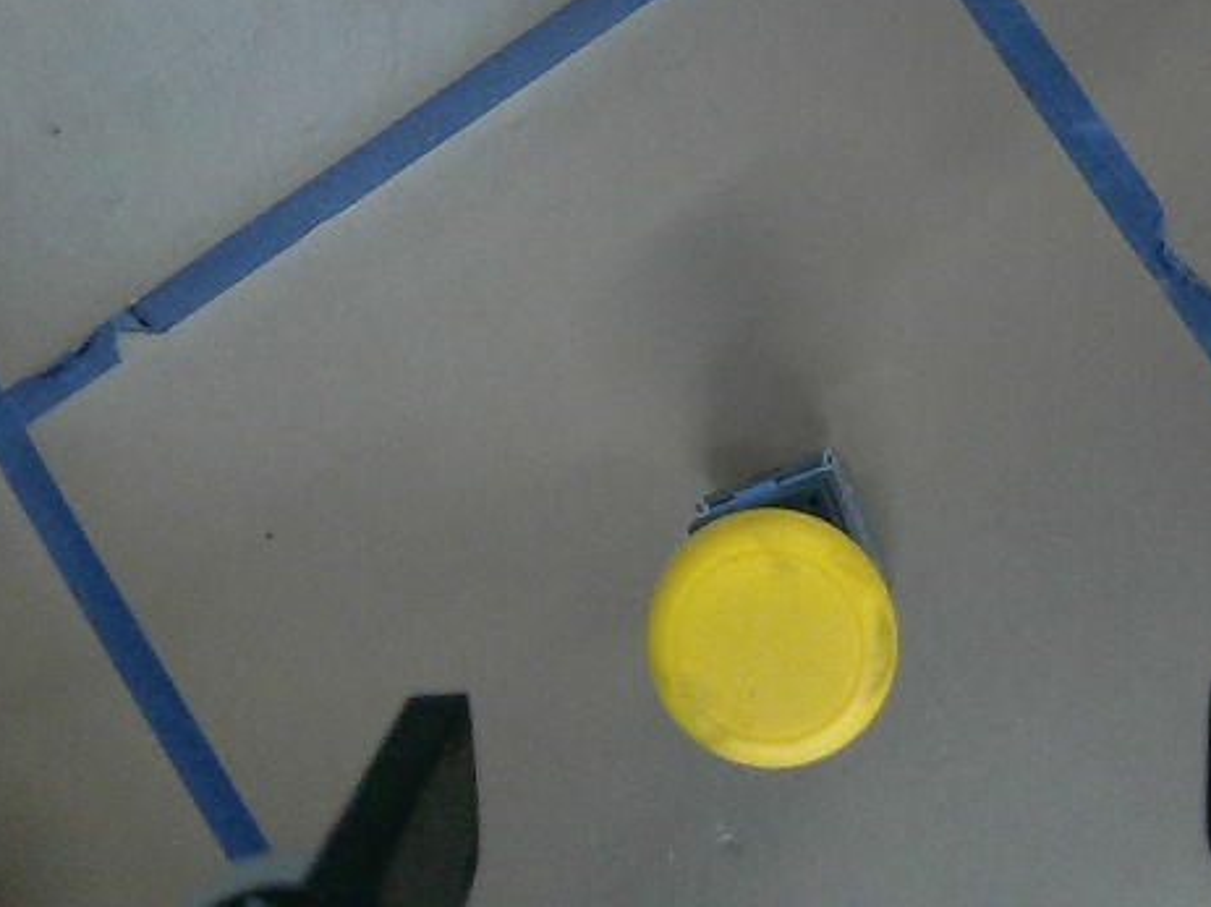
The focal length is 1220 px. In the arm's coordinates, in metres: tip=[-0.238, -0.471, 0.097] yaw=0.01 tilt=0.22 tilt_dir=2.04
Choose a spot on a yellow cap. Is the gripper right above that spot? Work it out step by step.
Yellow cap: pixel (775, 639)
Going straight down, the gripper lands at: (840, 665)
Gap right in the picture ≈ -0.011 m
Gap up in the picture ≈ 0.004 m
Picture right, in the arm's axes = (cos(yaw), sin(yaw)) = (cos(0.01), sin(0.01)) = (1.000, 0.010)
Picture up, in the arm's axes = (-sin(yaw), cos(yaw)) = (-0.010, 1.000)
Move = gap right · picture right + gap up · picture up = -0.011 · (1.000, 0.010) + 0.004 · (-0.010, 1.000) = (-0.011, 0.004) m
Target = tip + move = (-0.238, -0.471) + (-0.011, 0.004) = (-0.249, -0.467) m
Length of the move = √((-0.011)² + 0.004²) = 0.012 m
Lined up (within 0.02 m)? 0.012 < 0.02, so yes
